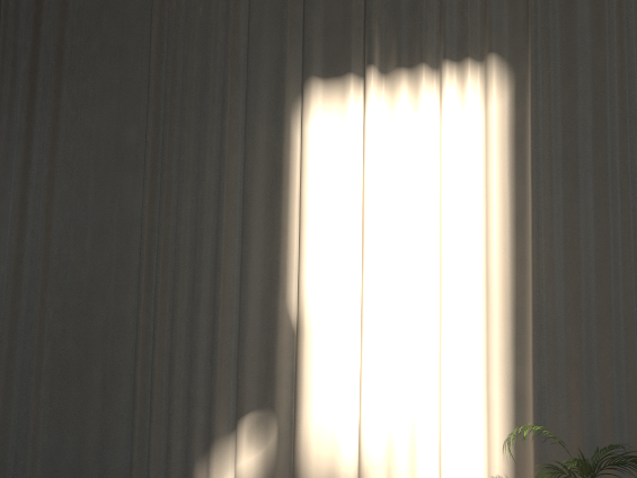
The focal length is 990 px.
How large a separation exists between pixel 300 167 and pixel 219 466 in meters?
2.66

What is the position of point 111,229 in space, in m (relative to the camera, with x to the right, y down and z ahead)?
(-1.91, -0.08, 9.27)

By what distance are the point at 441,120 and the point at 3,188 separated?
444 cm

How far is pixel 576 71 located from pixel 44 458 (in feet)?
18.9

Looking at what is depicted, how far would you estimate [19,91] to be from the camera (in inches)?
393

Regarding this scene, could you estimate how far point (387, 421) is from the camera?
25.7 ft

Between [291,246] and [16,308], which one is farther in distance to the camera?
[16,308]

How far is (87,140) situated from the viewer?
377 inches

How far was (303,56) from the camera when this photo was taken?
28.9ft

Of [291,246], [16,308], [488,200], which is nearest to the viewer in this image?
[488,200]

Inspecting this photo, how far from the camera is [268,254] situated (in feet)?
28.1

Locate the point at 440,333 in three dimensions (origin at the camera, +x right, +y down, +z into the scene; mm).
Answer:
(967, 748, 7807)

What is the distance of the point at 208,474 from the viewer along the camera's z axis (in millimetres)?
8313

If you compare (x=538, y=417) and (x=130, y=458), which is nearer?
(x=538, y=417)

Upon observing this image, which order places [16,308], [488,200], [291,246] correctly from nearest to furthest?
[488,200] < [291,246] < [16,308]

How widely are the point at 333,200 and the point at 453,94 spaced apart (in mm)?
1315

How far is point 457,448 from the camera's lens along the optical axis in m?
7.53

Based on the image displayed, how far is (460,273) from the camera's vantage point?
7.84 m

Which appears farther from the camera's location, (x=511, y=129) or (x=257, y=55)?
(x=257, y=55)

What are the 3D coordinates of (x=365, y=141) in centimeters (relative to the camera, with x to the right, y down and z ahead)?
(40, -80, 835)

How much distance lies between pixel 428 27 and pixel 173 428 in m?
4.04

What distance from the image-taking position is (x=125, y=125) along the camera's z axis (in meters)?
9.43

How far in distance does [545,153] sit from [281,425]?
3062mm
